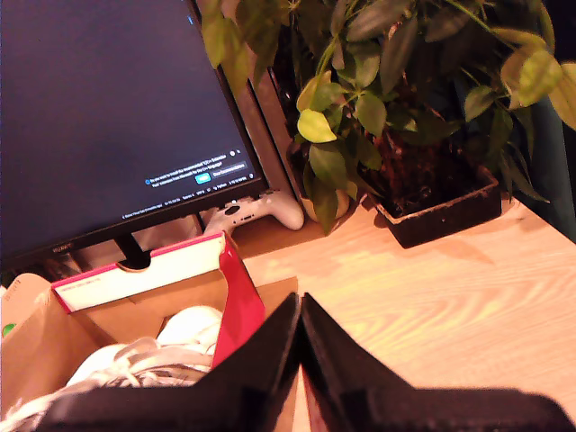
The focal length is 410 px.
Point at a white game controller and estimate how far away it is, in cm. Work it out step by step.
Location: (274, 202)
Edges: (214, 213), (300, 209)
Span in pixels = √((300 - 214)² + (213 - 209)²) = 86 px
Physical span ≈ 13.5 cm
Depth = focal length · physical span / span in pixels = 410 · 13.5 / 86 = 64.4 cm
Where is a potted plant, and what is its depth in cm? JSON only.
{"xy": [417, 90], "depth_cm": 40.5}
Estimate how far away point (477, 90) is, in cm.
38.2
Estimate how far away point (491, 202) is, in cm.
44.4
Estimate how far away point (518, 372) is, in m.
0.30
